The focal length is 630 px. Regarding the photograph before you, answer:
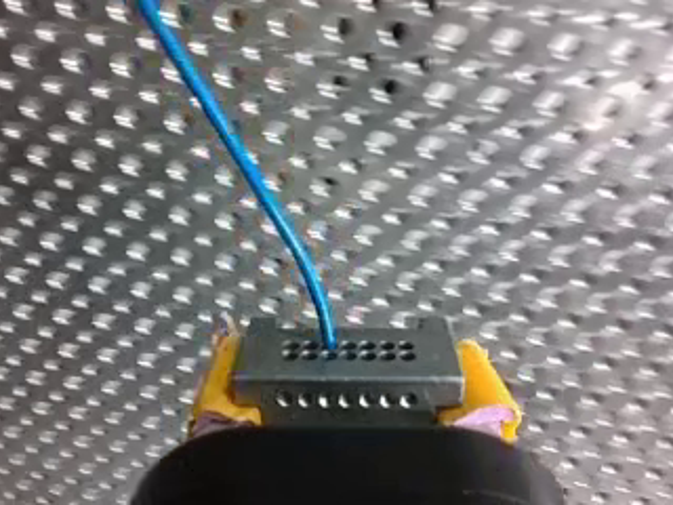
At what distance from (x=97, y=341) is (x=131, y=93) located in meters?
0.12

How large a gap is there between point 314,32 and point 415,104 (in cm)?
4.5

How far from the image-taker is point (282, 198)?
0.862ft

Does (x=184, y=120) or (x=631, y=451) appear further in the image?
(x=631, y=451)

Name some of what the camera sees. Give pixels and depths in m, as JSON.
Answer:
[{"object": "bench", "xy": [573, 211], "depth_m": 0.249}, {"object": "connector", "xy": [348, 365], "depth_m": 0.116}]

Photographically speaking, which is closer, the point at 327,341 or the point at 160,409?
the point at 327,341

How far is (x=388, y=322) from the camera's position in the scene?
0.28 metres

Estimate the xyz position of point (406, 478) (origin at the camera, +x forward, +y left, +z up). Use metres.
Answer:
(0.079, -0.009, -0.028)

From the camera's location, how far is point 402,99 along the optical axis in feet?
0.78

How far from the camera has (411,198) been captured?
256mm

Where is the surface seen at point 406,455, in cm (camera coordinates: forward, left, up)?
(8.2, -0.9, -2.7)

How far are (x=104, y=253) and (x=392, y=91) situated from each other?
5.79 inches

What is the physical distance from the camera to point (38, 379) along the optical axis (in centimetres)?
32.6

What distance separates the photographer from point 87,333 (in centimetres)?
31.0

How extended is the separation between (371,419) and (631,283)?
18.5 centimetres

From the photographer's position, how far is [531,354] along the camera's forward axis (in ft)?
0.92

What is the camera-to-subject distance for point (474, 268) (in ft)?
0.87

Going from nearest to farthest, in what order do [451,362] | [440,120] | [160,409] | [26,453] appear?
1. [451,362]
2. [440,120]
3. [160,409]
4. [26,453]
